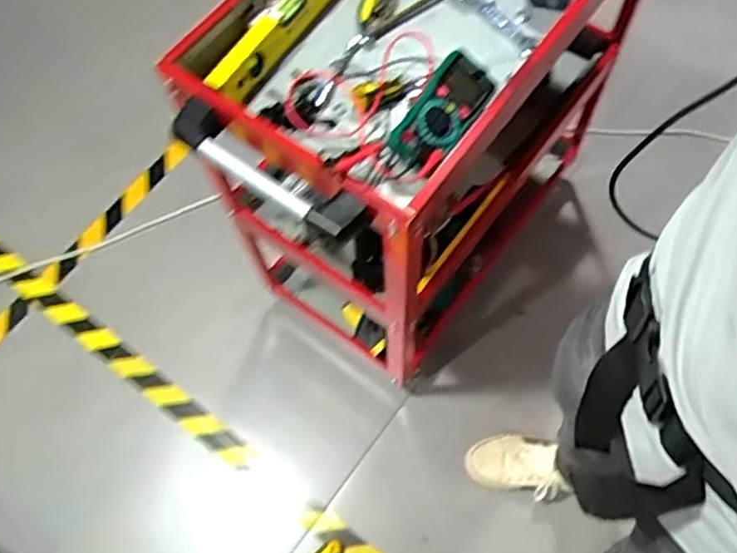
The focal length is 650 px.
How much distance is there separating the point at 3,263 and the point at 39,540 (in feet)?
2.010

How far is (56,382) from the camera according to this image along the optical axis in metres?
1.337

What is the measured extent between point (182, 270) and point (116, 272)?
0.137m

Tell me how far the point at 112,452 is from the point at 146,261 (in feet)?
1.361

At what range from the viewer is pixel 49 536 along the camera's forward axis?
1219mm

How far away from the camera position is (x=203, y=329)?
4.674 feet

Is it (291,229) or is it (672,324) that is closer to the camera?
(672,324)

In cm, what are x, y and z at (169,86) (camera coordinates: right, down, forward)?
(-22.9, -22.0, 76.6)

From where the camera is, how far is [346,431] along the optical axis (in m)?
1.422

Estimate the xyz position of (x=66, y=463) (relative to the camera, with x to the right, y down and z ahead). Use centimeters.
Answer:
(-57.8, 36.0, 127.1)

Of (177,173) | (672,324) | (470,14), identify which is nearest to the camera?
(672,324)

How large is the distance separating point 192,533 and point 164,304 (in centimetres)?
48.3

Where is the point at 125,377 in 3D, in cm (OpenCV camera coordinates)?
(-49.7, 20.8, 135.2)

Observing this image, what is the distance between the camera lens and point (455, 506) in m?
1.220

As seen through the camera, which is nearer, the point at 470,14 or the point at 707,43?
the point at 470,14

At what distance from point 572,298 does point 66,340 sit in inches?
41.75

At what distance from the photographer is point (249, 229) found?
1081 millimetres

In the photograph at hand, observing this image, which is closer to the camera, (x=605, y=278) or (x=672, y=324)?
(x=672, y=324)

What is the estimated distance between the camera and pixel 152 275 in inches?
57.08

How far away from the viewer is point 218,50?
801 mm

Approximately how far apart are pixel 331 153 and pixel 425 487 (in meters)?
0.770

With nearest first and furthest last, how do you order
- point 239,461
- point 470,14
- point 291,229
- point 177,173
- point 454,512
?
point 470,14 → point 291,229 → point 454,512 → point 239,461 → point 177,173

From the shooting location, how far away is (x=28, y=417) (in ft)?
4.255
